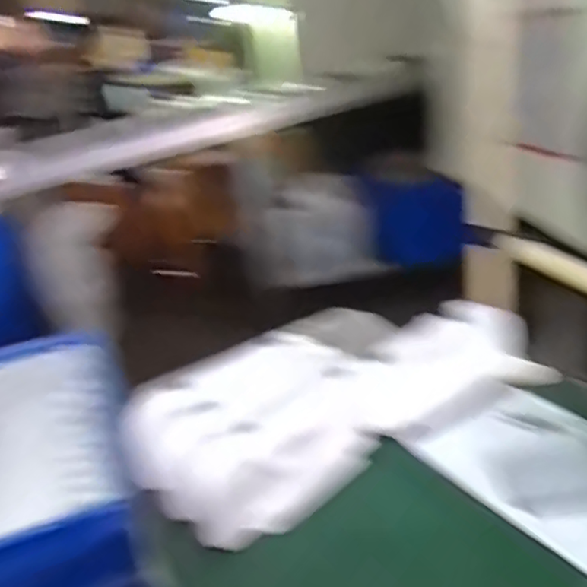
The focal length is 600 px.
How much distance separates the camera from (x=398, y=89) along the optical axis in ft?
8.645

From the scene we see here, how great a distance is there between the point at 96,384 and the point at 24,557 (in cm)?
42.0

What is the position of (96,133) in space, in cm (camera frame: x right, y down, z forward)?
(-84.9, -68.9, 259.9)

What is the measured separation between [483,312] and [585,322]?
115.8cm

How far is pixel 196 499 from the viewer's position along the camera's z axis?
639 millimetres

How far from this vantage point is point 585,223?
0.820 metres

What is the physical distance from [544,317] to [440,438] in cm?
136.1

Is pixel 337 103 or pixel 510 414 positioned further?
pixel 337 103

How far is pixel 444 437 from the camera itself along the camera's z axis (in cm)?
76.8

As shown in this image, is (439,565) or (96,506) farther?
(96,506)

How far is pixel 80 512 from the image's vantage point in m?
0.781

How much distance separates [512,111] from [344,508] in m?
0.604

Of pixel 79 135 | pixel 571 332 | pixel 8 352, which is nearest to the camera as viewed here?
pixel 8 352

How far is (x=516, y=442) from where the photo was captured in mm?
750

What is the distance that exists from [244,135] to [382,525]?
7.966ft

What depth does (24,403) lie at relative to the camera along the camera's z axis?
1.121 metres

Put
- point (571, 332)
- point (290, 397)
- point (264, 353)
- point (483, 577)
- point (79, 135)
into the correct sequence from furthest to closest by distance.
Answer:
point (79, 135), point (571, 332), point (264, 353), point (290, 397), point (483, 577)

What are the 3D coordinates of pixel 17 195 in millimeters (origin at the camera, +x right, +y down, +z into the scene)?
(-1179, -420, 2576)

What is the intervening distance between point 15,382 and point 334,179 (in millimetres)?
2054

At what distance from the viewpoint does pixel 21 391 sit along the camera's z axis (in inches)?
44.89

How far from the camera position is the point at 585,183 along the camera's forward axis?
819 millimetres

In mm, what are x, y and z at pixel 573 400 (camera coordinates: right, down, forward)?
(864, 329, 1863)

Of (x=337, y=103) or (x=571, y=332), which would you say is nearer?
(x=571, y=332)
